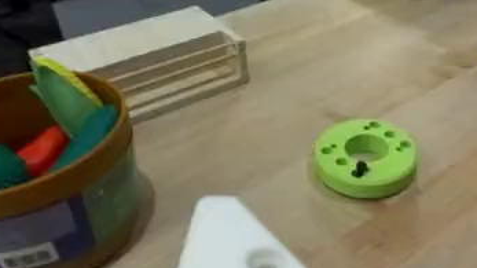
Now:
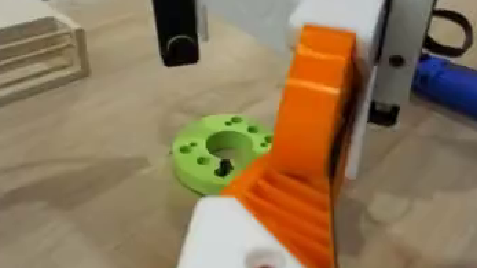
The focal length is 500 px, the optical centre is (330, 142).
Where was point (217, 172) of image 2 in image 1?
[354, 173]
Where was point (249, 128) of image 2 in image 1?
[386, 133]
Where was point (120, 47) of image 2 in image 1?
[274, 56]
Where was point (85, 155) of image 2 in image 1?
[242, 152]
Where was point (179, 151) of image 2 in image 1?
[320, 152]
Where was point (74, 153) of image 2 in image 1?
[233, 150]
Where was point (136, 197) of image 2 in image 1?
[282, 191]
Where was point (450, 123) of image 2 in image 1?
out of view
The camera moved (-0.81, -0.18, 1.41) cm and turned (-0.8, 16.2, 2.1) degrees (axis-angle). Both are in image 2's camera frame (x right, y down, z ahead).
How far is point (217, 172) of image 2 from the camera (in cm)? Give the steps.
Match in image 1: (354, 173)
Lens distortion: small
Corrected for the turn = (354, 173) rotated by (0.8, -16.2, -2.1) degrees = (212, 168)
Shift in x = 212 − 217 = -5 px, too small to triangulate
Depth ≈ 38.2 cm
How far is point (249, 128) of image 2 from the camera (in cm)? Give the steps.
Match in image 1: (386, 133)
Lens distortion: small
Corrected for the turn = (386, 133) rotated by (0.8, -16.2, -2.1) degrees = (243, 126)
Shift in x = 243 − 249 = -6 px, too small to triangulate
Depth ≈ 43.1 cm
